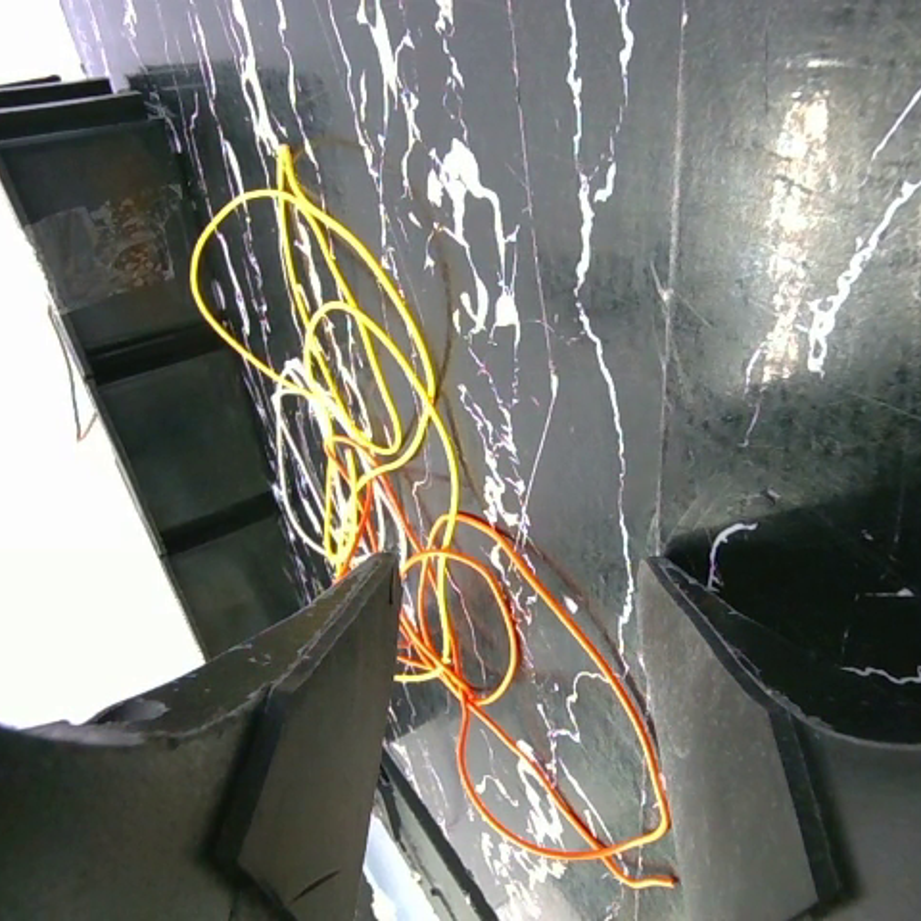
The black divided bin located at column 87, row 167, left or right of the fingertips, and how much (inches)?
left by 8.0 inches
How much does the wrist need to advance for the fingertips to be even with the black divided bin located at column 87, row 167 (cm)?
25.1 centimetres
